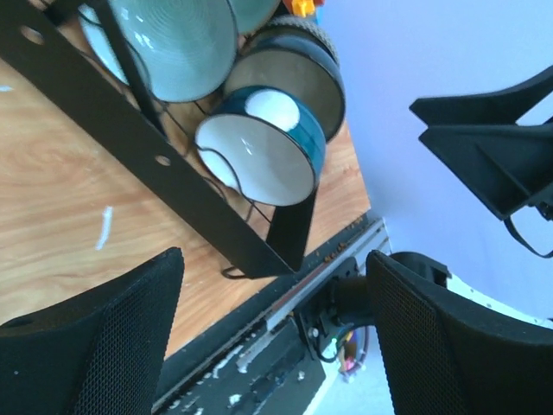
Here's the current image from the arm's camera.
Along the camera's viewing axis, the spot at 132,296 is 9.8 cm out.
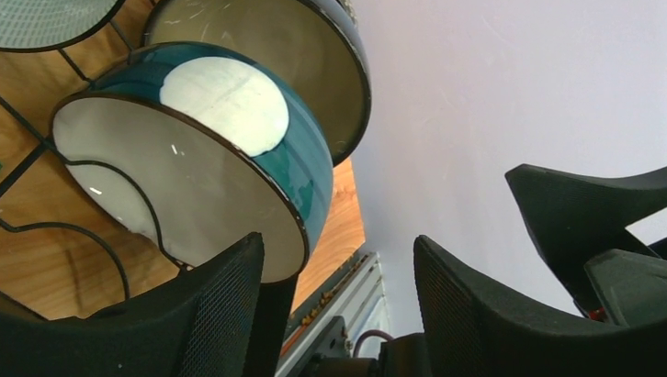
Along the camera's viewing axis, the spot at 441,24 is 57.7 cm out.
